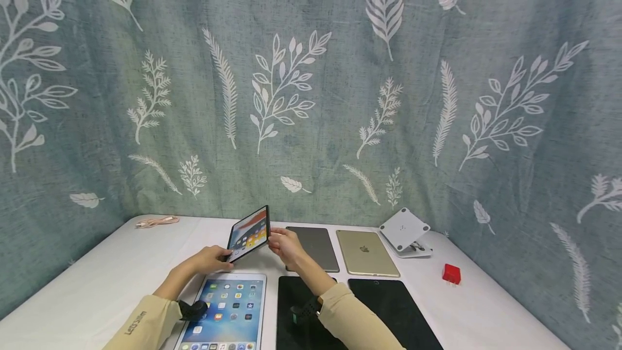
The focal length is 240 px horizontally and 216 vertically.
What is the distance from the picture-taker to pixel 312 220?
2.610 feet

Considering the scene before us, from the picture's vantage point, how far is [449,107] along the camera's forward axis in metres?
0.666

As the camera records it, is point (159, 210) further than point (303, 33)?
Yes

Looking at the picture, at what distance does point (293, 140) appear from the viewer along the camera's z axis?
686mm

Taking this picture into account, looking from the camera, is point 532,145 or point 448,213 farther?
point 448,213

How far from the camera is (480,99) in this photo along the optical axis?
636mm

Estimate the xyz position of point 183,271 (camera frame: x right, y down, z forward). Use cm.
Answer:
(-21.4, 19.2, 42.9)

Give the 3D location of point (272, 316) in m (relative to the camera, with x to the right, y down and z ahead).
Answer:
(-0.058, 0.294, 0.448)

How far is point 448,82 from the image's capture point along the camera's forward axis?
64.4 centimetres

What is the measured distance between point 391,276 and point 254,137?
0.525m

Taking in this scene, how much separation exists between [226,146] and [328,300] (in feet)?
1.642

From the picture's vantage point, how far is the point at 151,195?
724 mm

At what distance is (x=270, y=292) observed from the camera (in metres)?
0.502

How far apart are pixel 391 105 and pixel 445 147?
214mm

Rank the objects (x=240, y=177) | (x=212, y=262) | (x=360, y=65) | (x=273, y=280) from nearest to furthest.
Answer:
(x=212, y=262) < (x=273, y=280) < (x=360, y=65) < (x=240, y=177)

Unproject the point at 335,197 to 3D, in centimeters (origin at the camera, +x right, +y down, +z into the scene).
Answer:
(10.0, 8.2, 76.7)

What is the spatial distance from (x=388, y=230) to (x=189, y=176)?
62.9 cm

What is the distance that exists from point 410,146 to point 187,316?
2.285 ft

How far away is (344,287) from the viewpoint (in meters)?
0.402

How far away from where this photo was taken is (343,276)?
57.2 cm

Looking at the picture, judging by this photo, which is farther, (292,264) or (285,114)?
(285,114)

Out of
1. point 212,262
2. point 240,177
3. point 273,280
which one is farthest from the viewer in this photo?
point 240,177

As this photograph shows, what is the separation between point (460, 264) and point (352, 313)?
47.8cm
